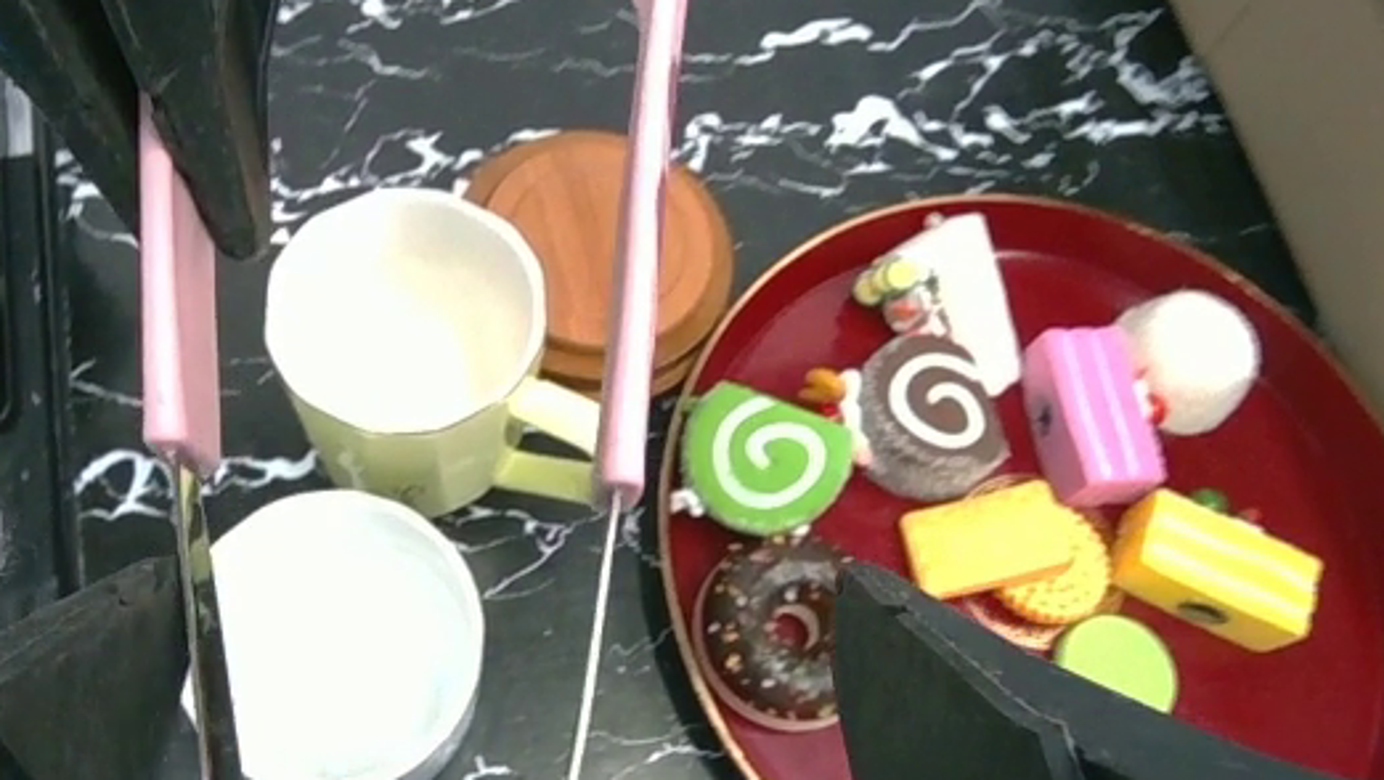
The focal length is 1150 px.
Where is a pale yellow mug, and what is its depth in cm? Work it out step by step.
Pixel: (406, 277)
Opposite edges: (300, 418), (544, 320)
Size in pixels = √((544 - 300)² + (418 - 320)²) = 263 px
Real size ≈ 7.7 cm
Distance = focal length × real size / size in pixels = 1150 × 7.7 / 263 = 33.7 cm
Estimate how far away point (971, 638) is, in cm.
11.3
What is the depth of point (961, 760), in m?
0.10
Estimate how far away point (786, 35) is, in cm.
53.6
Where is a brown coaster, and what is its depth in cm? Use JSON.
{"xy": [547, 184], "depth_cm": 44.4}
